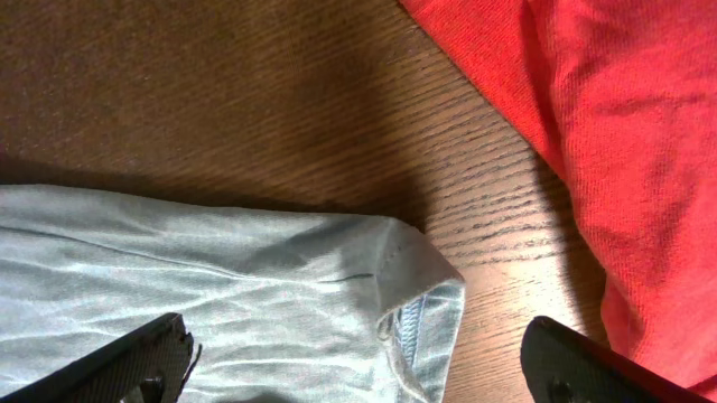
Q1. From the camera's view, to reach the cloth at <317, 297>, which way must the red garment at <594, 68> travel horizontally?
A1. left

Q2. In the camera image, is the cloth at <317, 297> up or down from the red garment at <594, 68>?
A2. down

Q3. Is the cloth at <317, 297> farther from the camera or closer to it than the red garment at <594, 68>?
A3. farther

